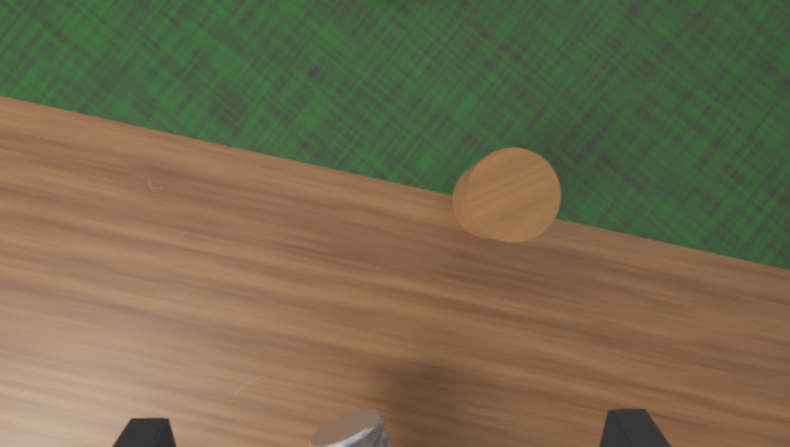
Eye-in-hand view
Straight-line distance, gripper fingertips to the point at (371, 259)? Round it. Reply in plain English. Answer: The distance separating the point at (371, 259) from the fingertips is 0.10 metres.
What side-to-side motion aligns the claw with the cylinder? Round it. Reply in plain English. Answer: Taken left-right from the claw, the cylinder is located 0.04 metres right.
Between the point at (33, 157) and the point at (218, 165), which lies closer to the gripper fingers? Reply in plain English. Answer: In the comparison of the point at (33, 157) and the point at (218, 165), the gripper's nearest is the point at (218, 165).
